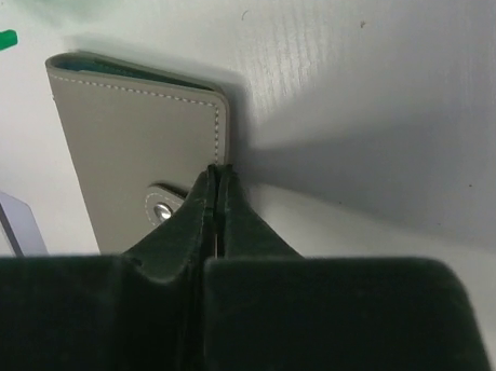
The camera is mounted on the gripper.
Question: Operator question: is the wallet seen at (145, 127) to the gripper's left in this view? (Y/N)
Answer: Y

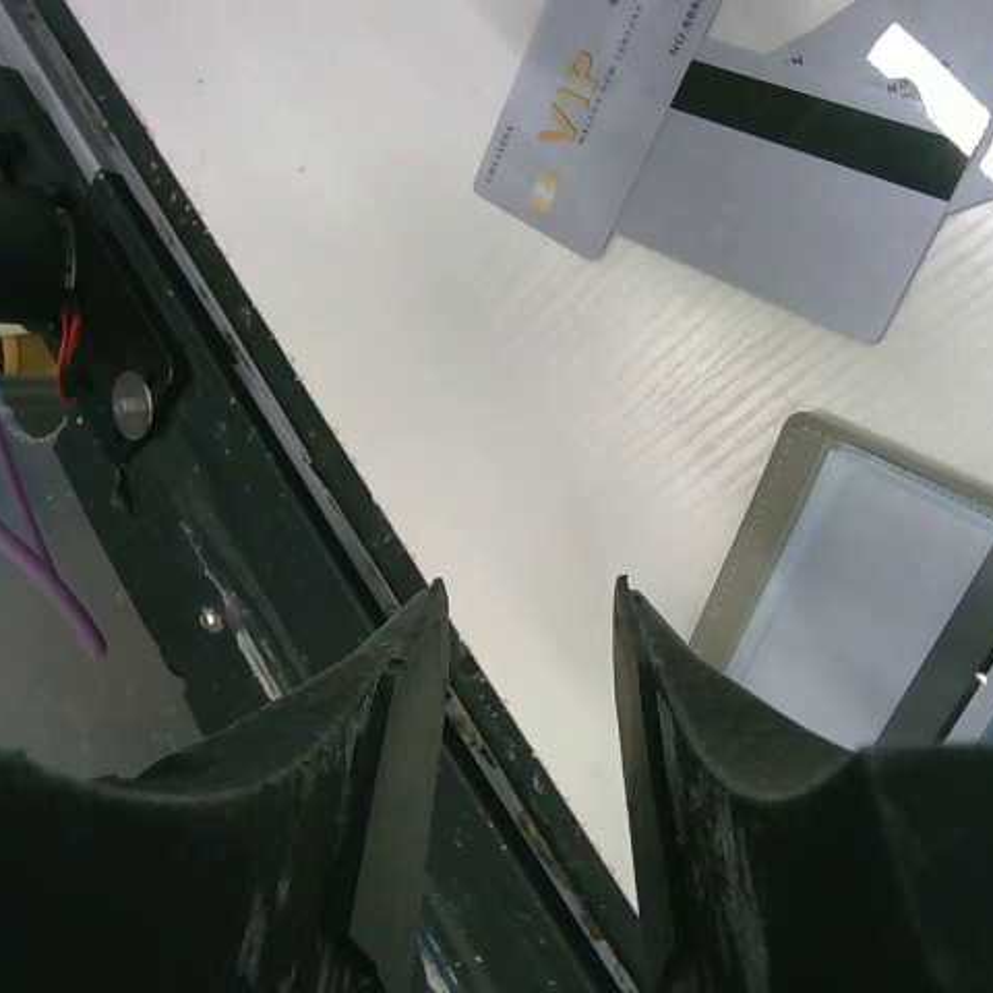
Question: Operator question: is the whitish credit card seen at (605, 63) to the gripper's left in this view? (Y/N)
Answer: N

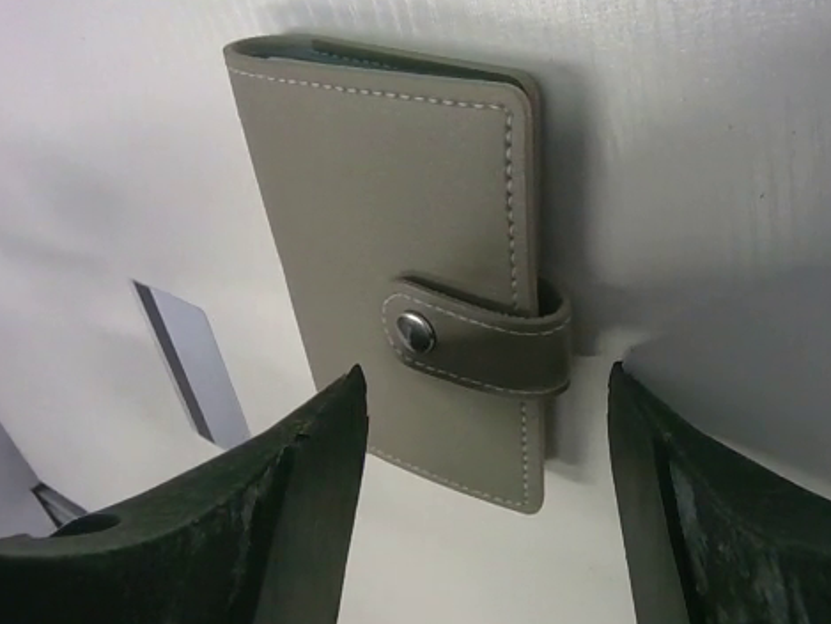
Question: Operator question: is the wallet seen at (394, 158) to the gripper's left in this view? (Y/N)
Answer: Y

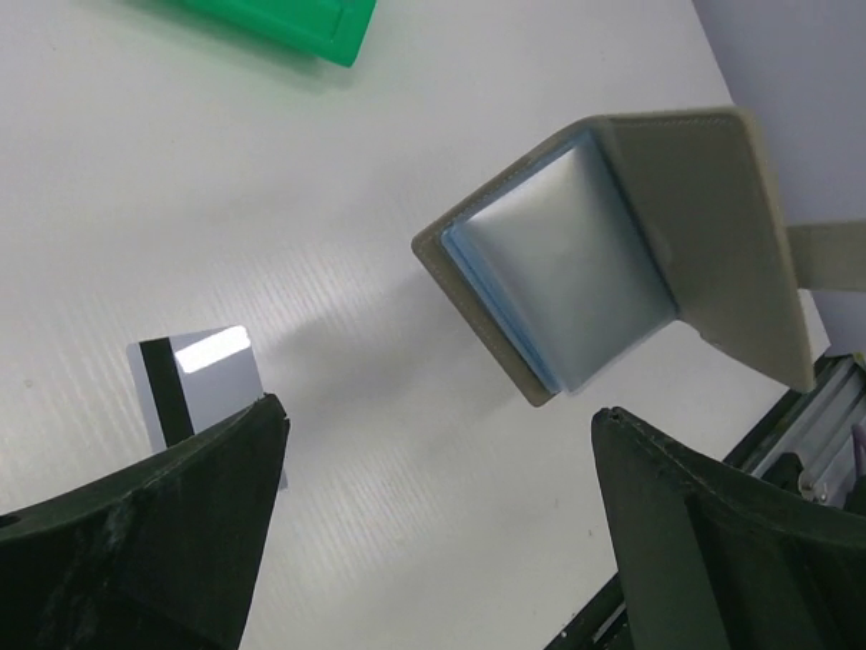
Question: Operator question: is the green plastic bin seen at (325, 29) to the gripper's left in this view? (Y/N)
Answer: Y

